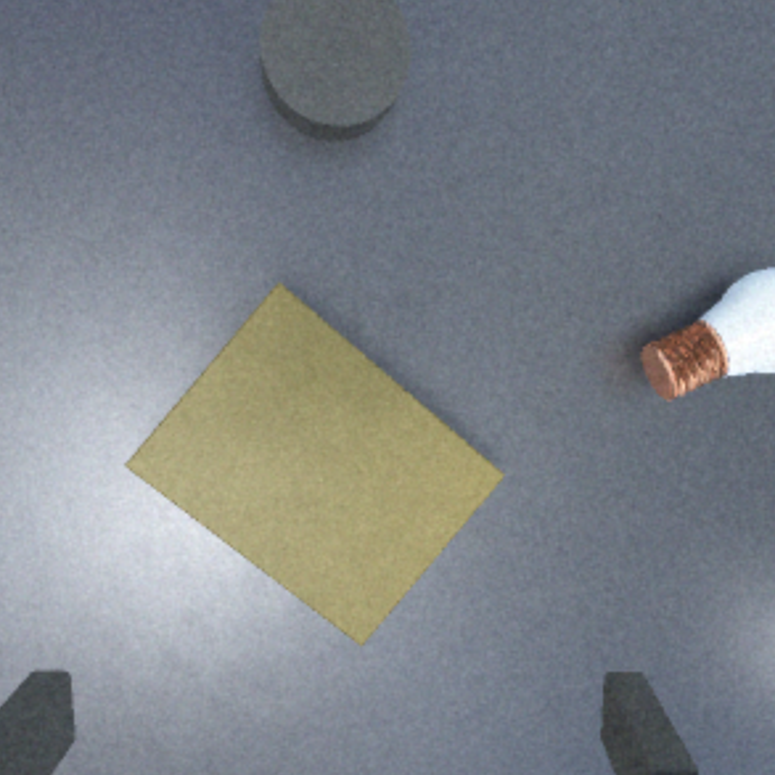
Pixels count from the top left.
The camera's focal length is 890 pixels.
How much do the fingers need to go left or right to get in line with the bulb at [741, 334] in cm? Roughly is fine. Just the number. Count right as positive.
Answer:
15
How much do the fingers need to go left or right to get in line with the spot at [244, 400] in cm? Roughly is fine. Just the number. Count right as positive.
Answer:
-5
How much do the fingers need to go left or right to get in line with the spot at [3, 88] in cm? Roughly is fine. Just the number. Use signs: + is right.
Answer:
-14
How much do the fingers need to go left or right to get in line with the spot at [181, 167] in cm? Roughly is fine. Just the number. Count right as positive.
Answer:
-8
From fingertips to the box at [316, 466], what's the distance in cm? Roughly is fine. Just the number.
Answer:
21
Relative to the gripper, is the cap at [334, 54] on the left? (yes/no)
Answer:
yes
